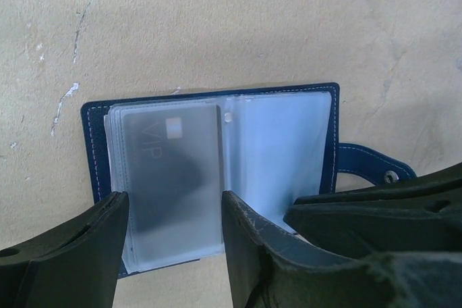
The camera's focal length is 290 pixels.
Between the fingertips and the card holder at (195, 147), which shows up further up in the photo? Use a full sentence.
In the photo, the card holder at (195, 147) appears further up.
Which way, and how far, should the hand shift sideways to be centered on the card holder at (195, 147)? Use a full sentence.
Seen from the wrist camera, the card holder at (195, 147) is offset from the fingertips by 1.2 centimetres to the right.
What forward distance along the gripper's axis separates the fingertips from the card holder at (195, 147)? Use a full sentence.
The axial distance from the jaws to the card holder at (195, 147) is 2.9 centimetres.
